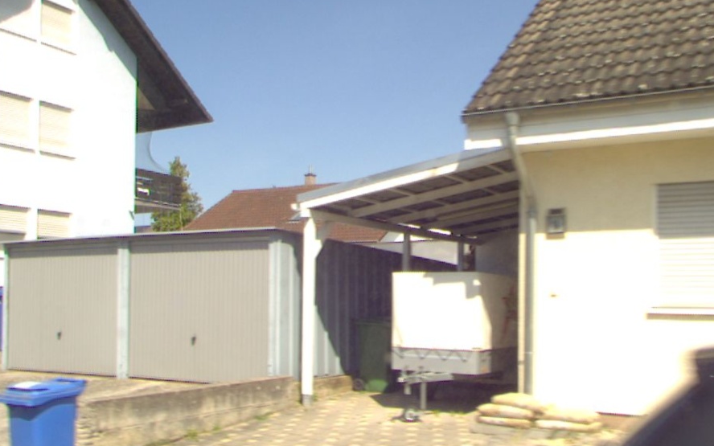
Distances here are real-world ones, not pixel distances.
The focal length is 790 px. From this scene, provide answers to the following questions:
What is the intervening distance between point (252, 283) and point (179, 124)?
56.0ft

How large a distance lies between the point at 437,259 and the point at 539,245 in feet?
24.5

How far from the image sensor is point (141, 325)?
37.9 feet

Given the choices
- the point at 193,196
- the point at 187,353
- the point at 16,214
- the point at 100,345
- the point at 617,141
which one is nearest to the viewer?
the point at 617,141

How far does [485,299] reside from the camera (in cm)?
928

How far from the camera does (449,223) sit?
12910 millimetres

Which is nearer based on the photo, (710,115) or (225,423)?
(710,115)

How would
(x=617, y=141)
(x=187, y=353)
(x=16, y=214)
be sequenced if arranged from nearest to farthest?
(x=617, y=141) → (x=187, y=353) → (x=16, y=214)

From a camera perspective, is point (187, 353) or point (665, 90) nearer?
point (665, 90)

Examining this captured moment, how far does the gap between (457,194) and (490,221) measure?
3794mm

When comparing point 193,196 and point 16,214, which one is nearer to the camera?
point 16,214

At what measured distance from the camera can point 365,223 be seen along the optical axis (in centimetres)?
1138

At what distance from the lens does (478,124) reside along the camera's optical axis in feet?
27.4

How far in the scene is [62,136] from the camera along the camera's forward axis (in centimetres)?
2206

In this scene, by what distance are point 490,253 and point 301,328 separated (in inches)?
220

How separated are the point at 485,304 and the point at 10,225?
1543cm

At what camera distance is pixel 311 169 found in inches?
1667

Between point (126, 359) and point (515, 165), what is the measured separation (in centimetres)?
621

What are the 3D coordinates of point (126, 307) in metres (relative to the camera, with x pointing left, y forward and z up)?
(3.41, 11.66, -1.20)

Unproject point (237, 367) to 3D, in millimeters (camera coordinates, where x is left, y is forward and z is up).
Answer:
(1607, 10549, -1882)

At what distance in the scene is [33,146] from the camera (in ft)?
69.3

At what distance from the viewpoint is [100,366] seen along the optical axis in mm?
11893

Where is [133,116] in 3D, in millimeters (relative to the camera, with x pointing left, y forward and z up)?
(6742, 24101, 3054)
